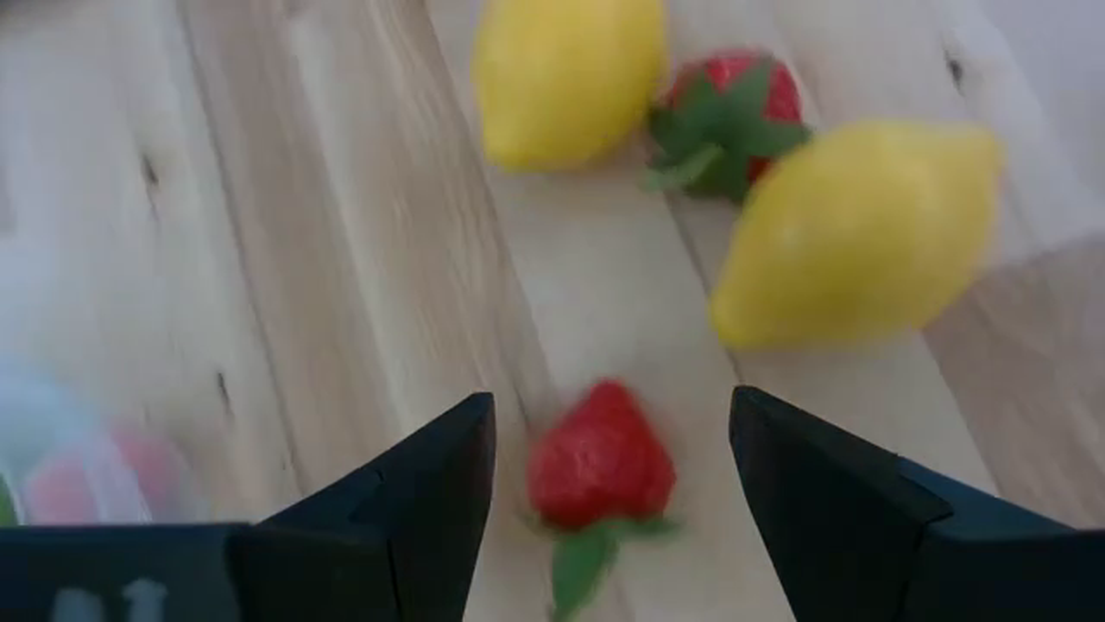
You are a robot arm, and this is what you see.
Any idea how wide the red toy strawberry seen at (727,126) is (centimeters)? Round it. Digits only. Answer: 3
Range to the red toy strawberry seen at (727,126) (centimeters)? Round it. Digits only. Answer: 12
